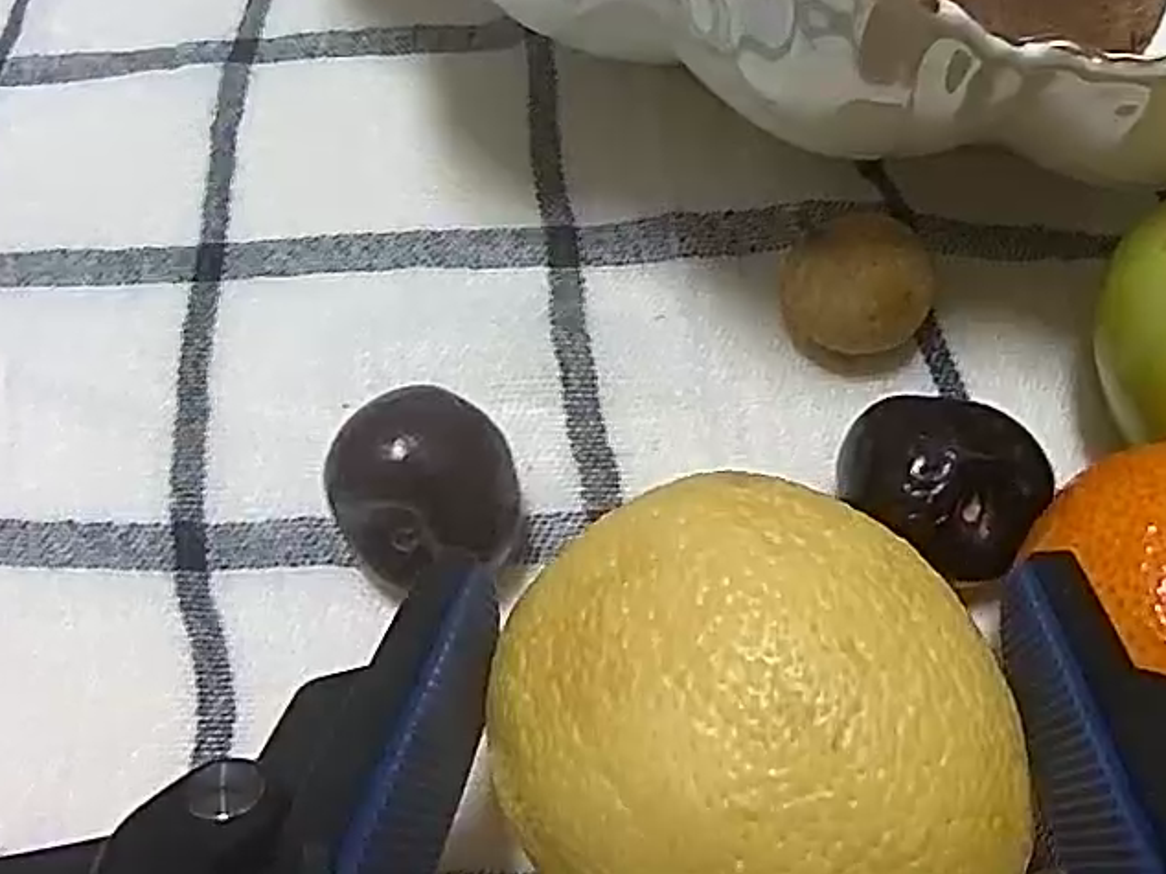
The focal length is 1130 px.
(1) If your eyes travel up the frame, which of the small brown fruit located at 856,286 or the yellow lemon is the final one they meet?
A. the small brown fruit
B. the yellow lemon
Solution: A. the small brown fruit
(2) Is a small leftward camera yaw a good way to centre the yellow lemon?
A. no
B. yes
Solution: A. no
